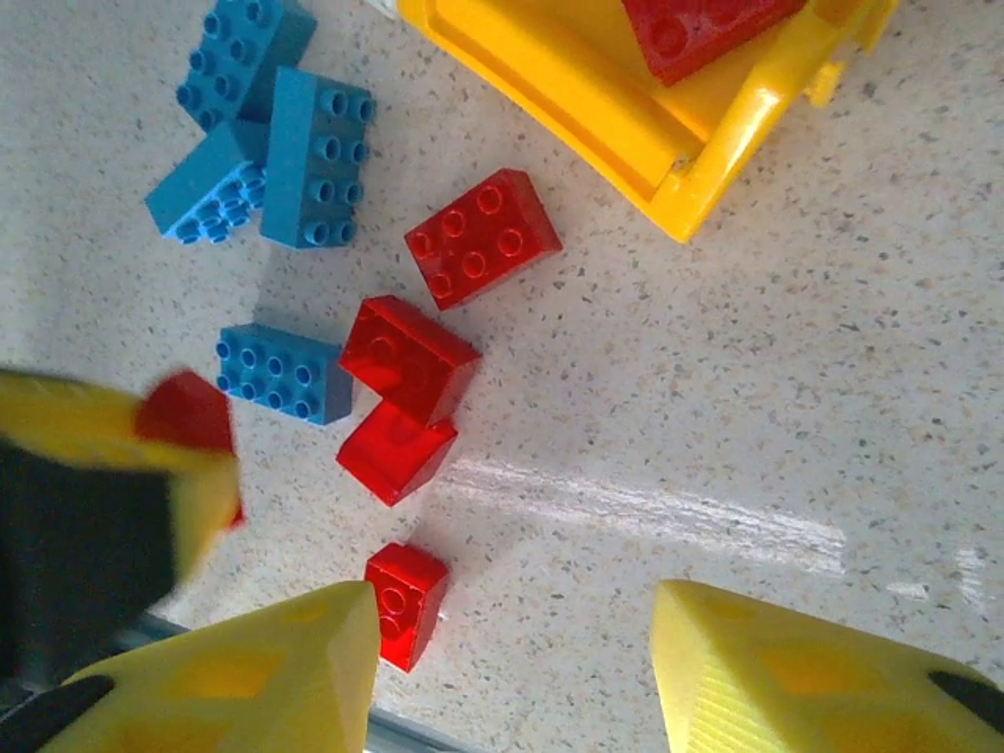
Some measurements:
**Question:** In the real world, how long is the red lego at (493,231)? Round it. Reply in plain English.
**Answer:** I'd guess 2 in.

